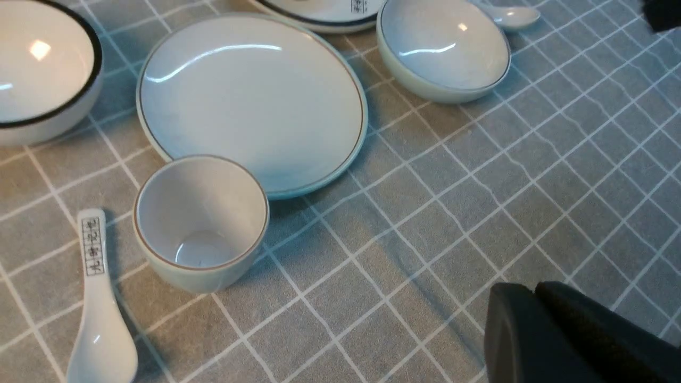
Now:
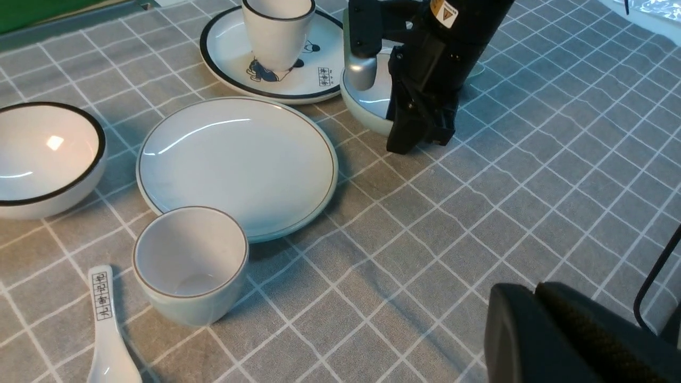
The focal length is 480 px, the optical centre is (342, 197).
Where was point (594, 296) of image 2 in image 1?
[625, 291]
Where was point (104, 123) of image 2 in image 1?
[99, 29]
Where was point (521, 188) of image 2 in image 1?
[561, 161]
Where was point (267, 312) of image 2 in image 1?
[278, 281]
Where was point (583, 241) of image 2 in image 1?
[620, 229]
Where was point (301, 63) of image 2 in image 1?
out of view
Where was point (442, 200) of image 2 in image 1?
[477, 168]
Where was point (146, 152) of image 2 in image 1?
[148, 75]
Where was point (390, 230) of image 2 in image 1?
[418, 197]
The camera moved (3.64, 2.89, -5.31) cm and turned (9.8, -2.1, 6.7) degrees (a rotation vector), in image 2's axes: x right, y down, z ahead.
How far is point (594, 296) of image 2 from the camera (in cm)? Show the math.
Match in image 1: (625, 291)
Lens distortion: small
With the camera's turn undone = (625, 291) rotated by (-9.8, 2.1, -6.7) degrees = (677, 345)
Disparity in x = 677 - 594 = 83 px
Pixels from centre = 677 - 342 = 335 px
Depth = (focal length × move right - pixels from centre × move ahead) / disparity = (480 × 3.64 - 335 × (-5.31)) / 83 = (1747.2 - (-1778.85)) / 83 = 3526.05 / 83 = 42.5 cm
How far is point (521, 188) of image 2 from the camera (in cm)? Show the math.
Match in image 1: (561, 161)
Lens distortion: small
With the camera's turn undone = (561, 161) rotated by (-9.8, 2.1, -6.7) degrees = (581, 216)
Disparity in x = 581 - 521 = 60 px
Pixels from centre = 581 - 342 = 239 px
Depth = (focal length × move right - pixels from centre × move ahead) / disparity = (480 × 3.64 - 239 × (-5.31)) / 60 = (1747.2 - (-1269.09)) / 60 = 3016.29 / 60 = 50.3 cm
